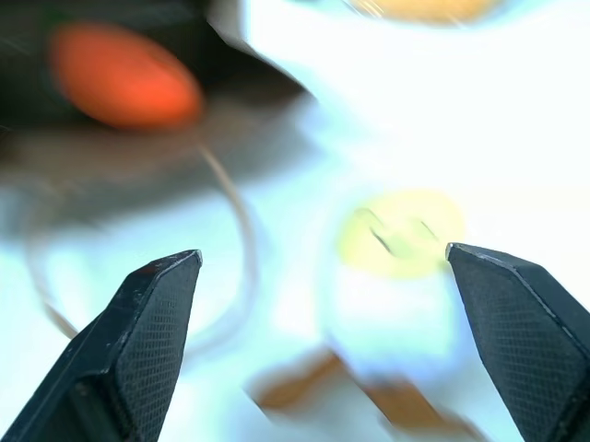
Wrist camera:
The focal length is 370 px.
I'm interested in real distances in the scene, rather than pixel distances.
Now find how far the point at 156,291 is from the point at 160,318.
Around 0.6 cm.
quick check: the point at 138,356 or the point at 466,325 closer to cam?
The point at 138,356.
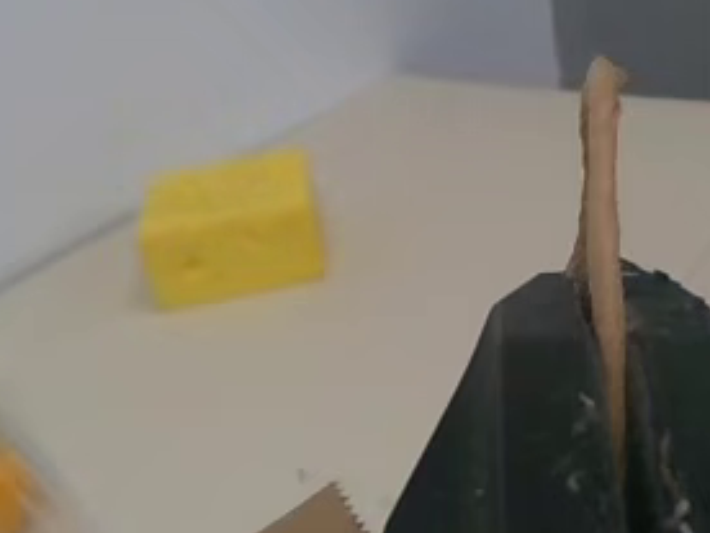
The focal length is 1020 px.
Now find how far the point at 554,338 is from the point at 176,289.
Around 54.8 cm.
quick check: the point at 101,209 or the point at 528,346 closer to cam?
The point at 528,346.
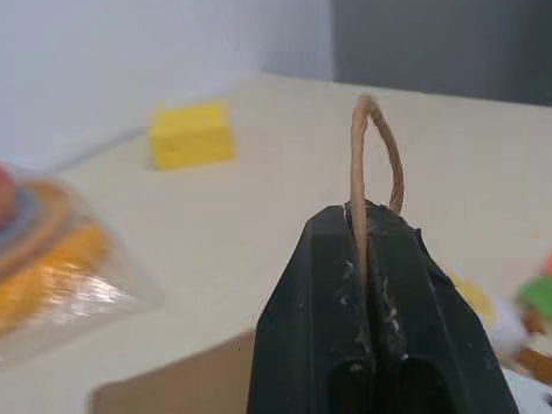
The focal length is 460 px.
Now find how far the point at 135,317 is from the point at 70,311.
Around 4.8 cm.
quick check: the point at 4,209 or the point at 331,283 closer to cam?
The point at 331,283.
